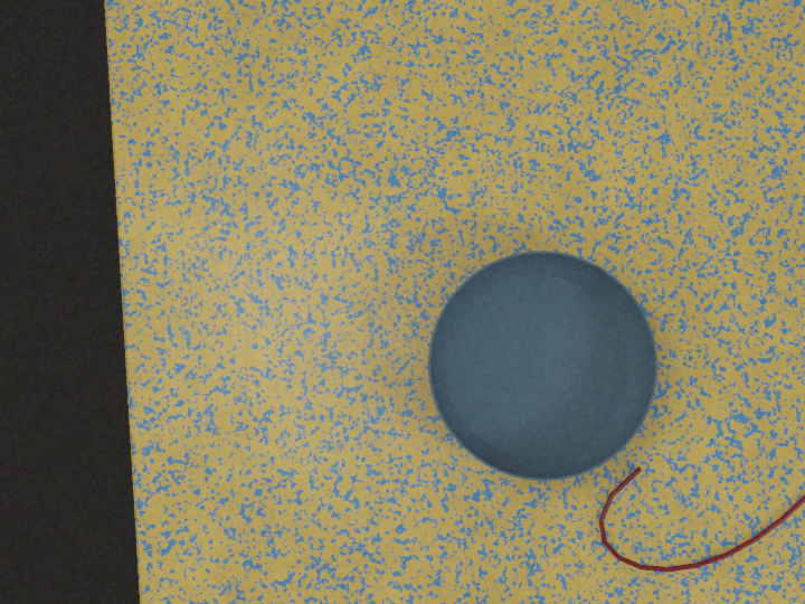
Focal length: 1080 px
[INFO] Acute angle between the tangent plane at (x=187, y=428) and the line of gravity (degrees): 90
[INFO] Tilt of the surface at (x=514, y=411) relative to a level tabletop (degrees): 0
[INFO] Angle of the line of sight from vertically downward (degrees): 5
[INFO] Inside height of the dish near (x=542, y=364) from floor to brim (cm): 3.1
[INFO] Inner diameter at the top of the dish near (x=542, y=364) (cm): 13.7
